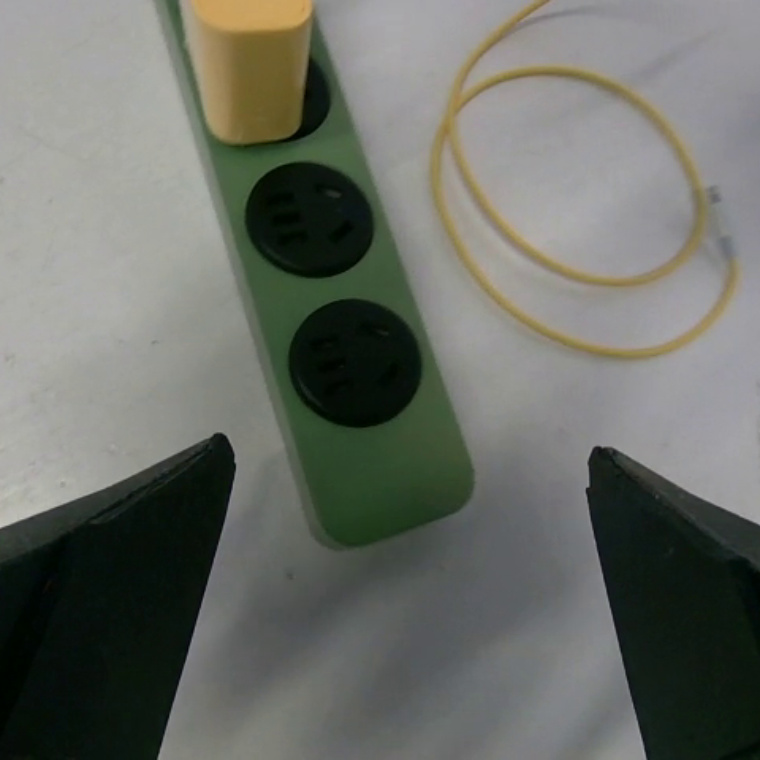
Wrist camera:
For someone standing in front of the camera and facing it, is the yellow plug at (247, 43) to their left or right?
A: left
B: right
B: right
To keep a tool well away from the yellow plug at (247, 43), on which side of the green power strip at (380, 478) should it wait, right or left in the image?
A: left
B: right
B: right
